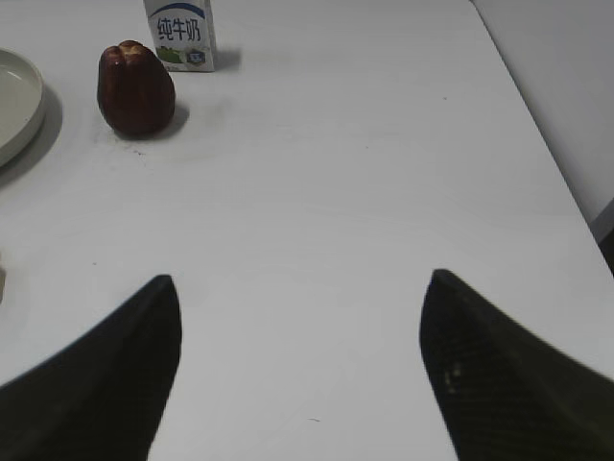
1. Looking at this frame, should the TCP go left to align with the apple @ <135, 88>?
yes
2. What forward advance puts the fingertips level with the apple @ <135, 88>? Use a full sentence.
The approach-axis offset between the TCP and the apple @ <135, 88> is 13.5 in.
